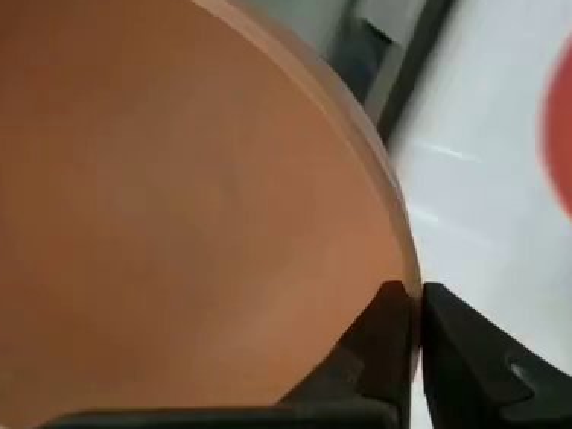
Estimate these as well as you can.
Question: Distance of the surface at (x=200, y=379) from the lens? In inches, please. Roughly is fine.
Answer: It's about 6 inches away.

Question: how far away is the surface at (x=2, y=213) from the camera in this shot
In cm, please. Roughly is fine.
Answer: It's 16 centimeters away.

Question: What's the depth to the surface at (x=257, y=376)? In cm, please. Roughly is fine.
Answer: Close to 15 centimeters.

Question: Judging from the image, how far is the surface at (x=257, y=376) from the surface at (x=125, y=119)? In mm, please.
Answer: I'd say 83 millimeters.

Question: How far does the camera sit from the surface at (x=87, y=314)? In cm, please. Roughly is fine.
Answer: It's about 17 centimeters away.

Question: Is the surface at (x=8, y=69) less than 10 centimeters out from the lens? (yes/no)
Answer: No

